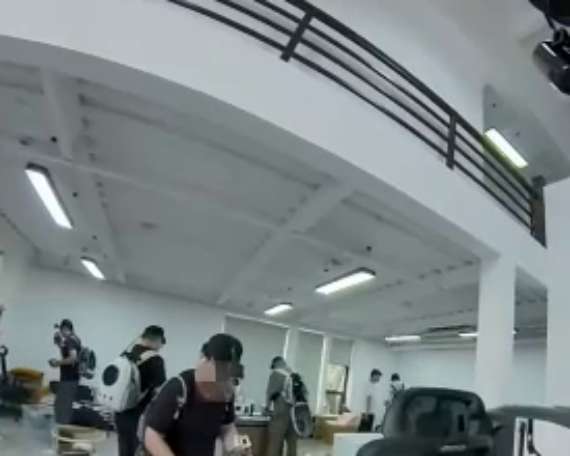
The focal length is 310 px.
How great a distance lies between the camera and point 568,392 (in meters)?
1.646

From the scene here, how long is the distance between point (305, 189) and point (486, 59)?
2.785 metres

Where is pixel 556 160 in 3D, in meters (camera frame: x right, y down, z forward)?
(4.178, -1.468, 3.999)

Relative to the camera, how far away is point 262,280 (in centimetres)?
497.3

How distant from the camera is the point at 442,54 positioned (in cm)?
318.6

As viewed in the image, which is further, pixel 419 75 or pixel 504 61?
pixel 504 61

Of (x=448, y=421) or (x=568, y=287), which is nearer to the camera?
(x=448, y=421)

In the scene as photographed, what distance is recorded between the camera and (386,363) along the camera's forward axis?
4937 mm

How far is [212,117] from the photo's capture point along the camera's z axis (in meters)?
1.734

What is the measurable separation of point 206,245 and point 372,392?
3.424 meters

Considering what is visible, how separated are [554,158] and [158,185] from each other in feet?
17.813

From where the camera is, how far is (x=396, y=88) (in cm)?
239.3

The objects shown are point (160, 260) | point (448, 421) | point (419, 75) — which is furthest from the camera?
point (160, 260)

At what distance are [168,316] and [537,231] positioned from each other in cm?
567.7

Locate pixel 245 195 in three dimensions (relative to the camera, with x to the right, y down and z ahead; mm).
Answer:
(-335, -275, 2898)

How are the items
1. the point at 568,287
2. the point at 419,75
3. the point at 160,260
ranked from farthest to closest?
the point at 160,260
the point at 419,75
the point at 568,287

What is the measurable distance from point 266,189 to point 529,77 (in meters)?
4.080

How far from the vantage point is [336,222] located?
2980mm

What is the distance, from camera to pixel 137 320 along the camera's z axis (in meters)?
5.276

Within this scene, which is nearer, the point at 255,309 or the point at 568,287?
the point at 568,287

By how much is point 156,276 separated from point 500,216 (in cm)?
509.8

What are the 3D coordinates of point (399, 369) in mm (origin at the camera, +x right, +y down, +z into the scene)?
(1920, 2472, 4861)

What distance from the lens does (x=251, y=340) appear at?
5431mm
